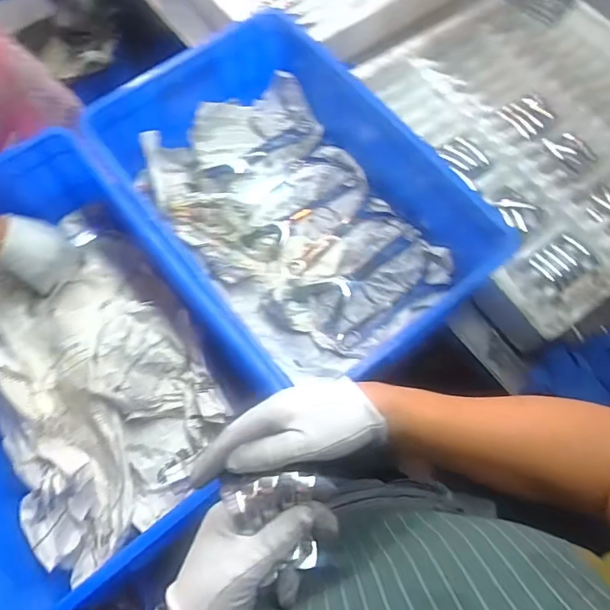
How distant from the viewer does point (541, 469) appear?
13.56 inches

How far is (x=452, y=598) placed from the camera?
0.851 feet

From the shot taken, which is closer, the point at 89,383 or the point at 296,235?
the point at 89,383

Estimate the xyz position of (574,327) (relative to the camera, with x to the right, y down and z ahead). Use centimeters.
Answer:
(42.8, 3.6, 77.4)

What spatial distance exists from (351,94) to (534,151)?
32.2 cm

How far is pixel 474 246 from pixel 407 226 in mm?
109

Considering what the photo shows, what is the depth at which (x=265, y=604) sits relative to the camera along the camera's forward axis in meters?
0.339

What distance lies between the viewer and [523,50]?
0.864 meters

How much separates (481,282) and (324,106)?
0.378 meters

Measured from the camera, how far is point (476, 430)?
0.354 m

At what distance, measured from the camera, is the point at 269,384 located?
68.1 centimetres

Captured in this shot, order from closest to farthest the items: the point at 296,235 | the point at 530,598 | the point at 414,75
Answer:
the point at 530,598, the point at 296,235, the point at 414,75

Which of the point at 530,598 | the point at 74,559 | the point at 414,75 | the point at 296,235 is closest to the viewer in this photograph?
the point at 530,598

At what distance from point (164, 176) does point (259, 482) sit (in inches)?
21.03

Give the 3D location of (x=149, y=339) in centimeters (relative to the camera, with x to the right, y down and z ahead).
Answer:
(-22.2, 4.9, 69.3)

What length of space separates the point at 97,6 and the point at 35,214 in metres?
0.905

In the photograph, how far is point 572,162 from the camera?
0.808 metres

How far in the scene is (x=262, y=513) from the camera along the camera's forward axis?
13.17 inches

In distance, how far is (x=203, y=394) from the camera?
25.27 inches

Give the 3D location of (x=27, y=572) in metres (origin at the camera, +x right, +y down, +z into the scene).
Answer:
(-0.331, 0.318, 0.580)

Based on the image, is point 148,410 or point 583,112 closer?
point 148,410

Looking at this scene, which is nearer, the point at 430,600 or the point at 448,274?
the point at 430,600

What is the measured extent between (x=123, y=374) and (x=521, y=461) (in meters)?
0.498
